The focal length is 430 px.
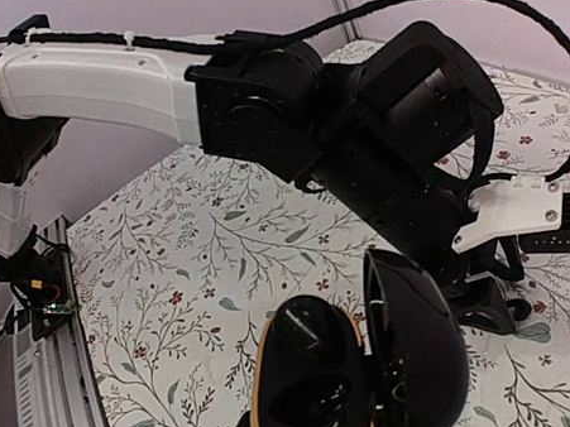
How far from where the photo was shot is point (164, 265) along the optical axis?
1.767 feet

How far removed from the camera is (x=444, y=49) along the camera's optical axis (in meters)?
0.20

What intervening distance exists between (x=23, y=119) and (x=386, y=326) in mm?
346

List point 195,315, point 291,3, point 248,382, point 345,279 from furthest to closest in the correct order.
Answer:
point 291,3 → point 195,315 → point 345,279 → point 248,382

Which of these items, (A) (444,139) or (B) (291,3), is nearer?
(A) (444,139)

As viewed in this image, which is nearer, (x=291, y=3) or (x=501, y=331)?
(x=501, y=331)

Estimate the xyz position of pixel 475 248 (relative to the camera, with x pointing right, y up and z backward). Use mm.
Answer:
(126, -23, -265)

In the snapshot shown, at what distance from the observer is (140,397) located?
39.7 centimetres

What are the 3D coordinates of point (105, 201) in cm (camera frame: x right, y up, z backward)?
(-33.0, 2.1, -74.7)

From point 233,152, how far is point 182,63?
6.1cm

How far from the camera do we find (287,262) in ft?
1.52

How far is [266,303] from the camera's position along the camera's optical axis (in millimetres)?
432

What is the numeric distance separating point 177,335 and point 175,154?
16.30 inches

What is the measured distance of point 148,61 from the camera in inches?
9.58

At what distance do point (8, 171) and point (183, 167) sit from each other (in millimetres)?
402

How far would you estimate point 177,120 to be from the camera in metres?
0.25

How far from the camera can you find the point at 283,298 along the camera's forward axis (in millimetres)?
428

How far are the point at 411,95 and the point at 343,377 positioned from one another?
0.585ft

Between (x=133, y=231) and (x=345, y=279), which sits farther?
(x=133, y=231)

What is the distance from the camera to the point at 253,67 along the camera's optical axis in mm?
235

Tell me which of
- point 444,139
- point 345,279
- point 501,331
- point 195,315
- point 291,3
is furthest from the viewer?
point 291,3

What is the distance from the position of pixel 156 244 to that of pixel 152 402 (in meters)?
0.24

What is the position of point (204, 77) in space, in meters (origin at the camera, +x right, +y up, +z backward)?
(-0.045, 0.074, -0.227)
